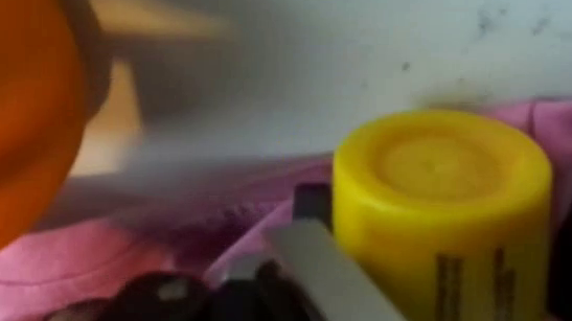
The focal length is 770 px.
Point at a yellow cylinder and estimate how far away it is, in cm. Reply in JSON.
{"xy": [443, 247], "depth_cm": 11.9}
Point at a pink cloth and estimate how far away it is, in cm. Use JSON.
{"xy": [72, 266], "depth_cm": 16.7}
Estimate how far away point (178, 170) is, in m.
0.176
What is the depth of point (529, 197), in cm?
12.1
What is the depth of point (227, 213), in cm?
17.3
